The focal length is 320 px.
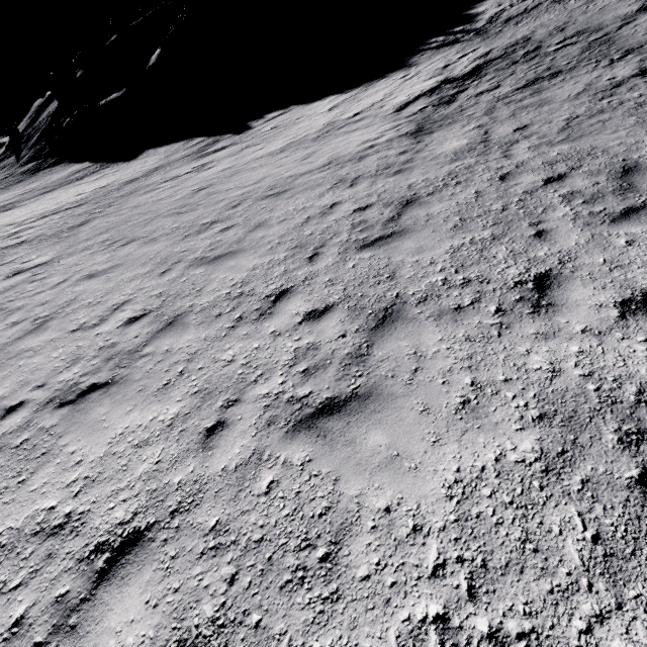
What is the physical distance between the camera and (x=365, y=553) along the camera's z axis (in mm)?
2580

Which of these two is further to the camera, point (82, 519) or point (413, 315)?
point (413, 315)

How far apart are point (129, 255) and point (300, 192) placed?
225 inches

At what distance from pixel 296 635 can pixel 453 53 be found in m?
26.9

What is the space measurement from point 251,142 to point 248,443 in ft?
71.2

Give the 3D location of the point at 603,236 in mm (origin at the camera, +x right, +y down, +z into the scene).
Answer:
(4303, -1346, 4980)

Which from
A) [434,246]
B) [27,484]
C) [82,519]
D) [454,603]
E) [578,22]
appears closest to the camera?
[454,603]

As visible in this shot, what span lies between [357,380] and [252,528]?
74.9 inches

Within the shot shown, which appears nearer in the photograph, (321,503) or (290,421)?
(321,503)

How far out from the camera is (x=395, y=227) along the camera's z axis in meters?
6.94

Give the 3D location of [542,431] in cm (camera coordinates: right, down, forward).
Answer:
(202, 100, 299)

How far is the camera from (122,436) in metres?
4.25

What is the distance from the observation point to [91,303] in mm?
7969

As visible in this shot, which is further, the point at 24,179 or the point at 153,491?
the point at 24,179

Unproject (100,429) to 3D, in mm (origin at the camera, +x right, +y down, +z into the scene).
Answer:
(-3090, 1464, 4484)

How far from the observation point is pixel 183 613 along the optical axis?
256 cm

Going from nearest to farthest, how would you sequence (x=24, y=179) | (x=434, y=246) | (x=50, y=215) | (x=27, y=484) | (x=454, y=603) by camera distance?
(x=454, y=603)
(x=27, y=484)
(x=434, y=246)
(x=50, y=215)
(x=24, y=179)

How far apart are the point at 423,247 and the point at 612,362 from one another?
136 inches

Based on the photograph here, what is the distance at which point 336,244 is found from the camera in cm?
708

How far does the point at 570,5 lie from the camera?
1798cm

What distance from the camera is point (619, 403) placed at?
3020 millimetres

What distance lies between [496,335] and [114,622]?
4.71 metres

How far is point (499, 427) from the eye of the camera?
312 cm
